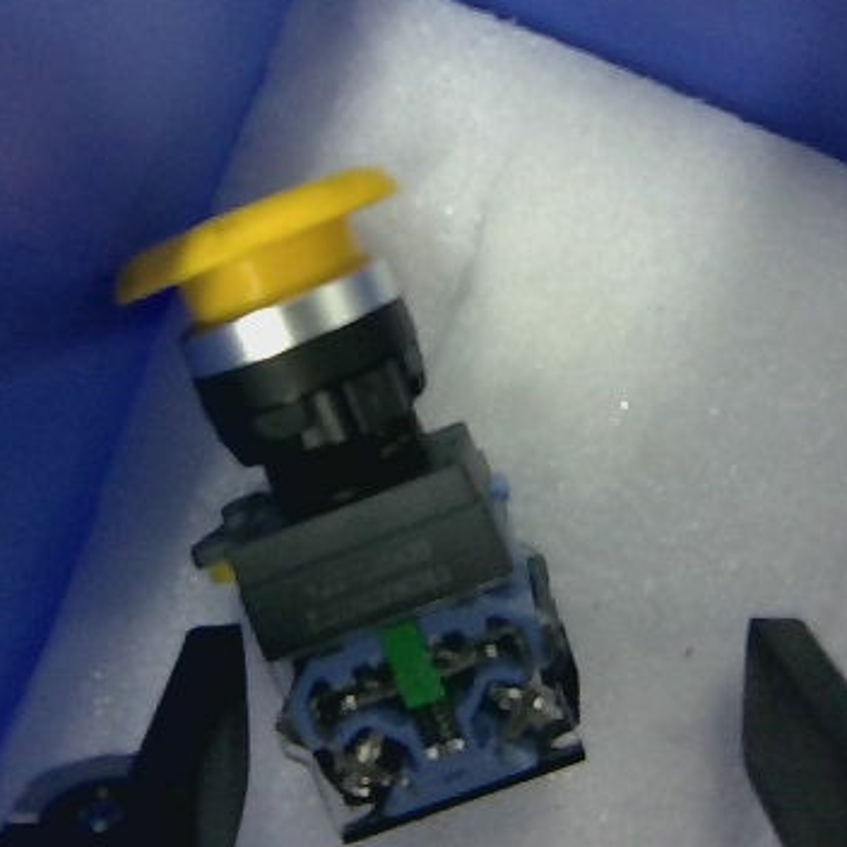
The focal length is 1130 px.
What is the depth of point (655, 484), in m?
0.193
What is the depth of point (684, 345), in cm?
19.1
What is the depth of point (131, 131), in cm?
14.8
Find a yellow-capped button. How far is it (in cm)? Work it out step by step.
Pixel: (282, 246)
Edges: (242, 206), (278, 298)
Apparent size = sqrt((278 - 242)**2 + (298 - 206)**2) = 99 px
Physical size ~ 1.3 cm
Distance from the camera = focal length * physical size / apparent size = 1130 * 1.3 / 99 = 14.8 cm
